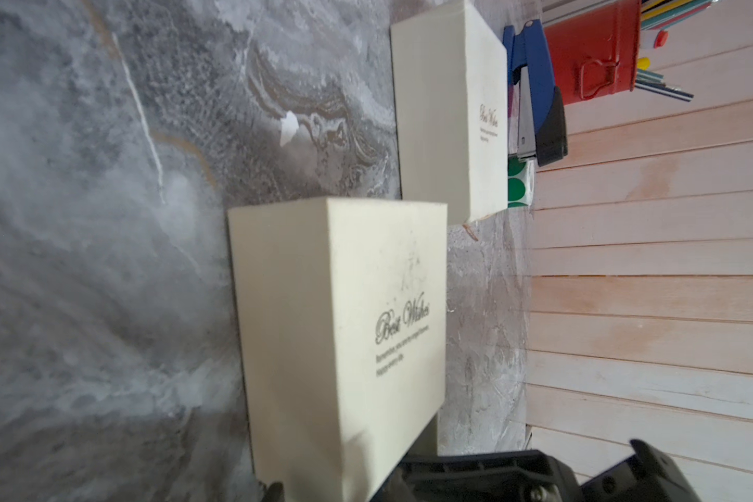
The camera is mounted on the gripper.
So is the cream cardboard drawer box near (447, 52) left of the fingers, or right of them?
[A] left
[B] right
[B] right
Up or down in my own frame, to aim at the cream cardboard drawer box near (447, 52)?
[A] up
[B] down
[A] up
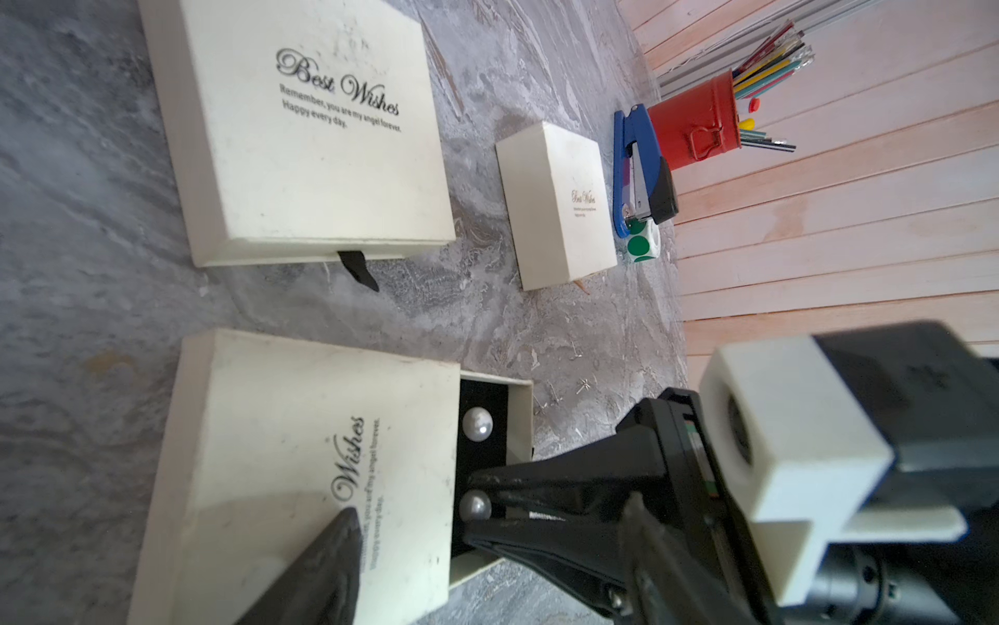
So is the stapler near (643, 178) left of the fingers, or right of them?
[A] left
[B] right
[B] right
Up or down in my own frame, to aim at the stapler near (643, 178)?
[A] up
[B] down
[A] up
